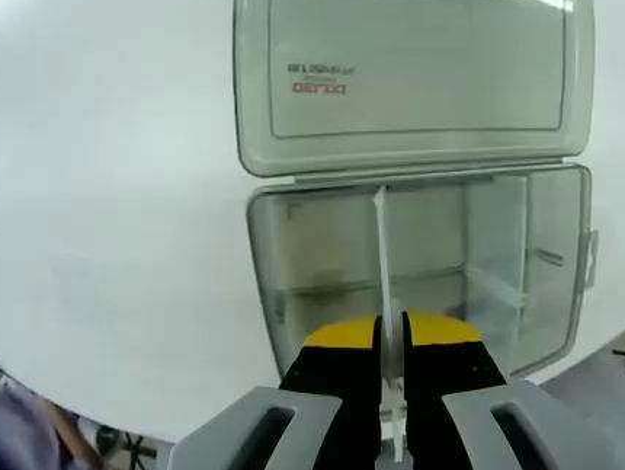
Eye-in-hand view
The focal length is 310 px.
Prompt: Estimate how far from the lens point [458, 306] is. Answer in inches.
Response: 6.6 in.

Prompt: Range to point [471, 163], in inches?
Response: 4.5 in.

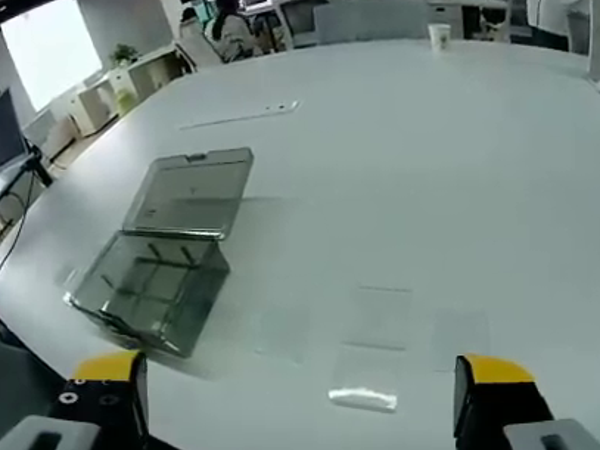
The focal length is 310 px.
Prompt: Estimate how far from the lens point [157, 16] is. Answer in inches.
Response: 195.5 in.

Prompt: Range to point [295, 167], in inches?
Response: 17.5 in.

